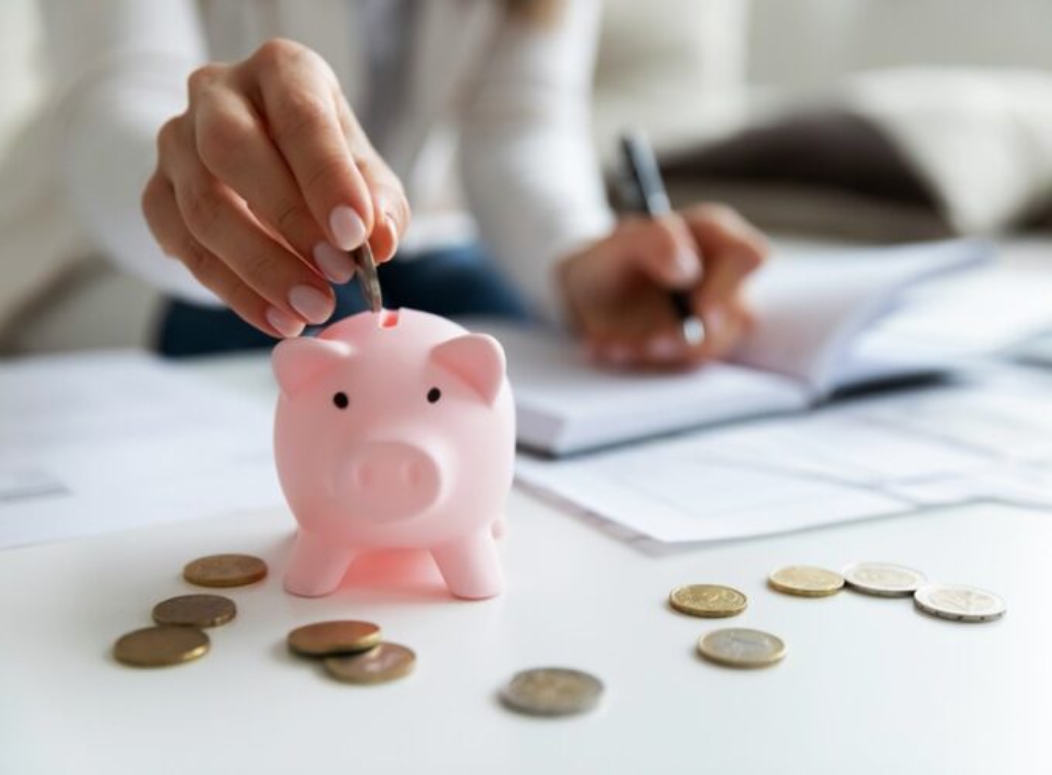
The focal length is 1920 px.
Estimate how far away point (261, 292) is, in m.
0.608
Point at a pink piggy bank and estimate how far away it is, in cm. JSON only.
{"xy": [394, 448], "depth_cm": 57.7}
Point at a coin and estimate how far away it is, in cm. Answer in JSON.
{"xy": [552, 692], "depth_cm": 53.8}
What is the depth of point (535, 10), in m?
1.042
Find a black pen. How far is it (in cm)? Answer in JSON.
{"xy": [656, 208], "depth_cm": 88.2}
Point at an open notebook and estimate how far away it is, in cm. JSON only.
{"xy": [761, 371], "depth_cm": 84.4}
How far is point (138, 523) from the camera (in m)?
0.656
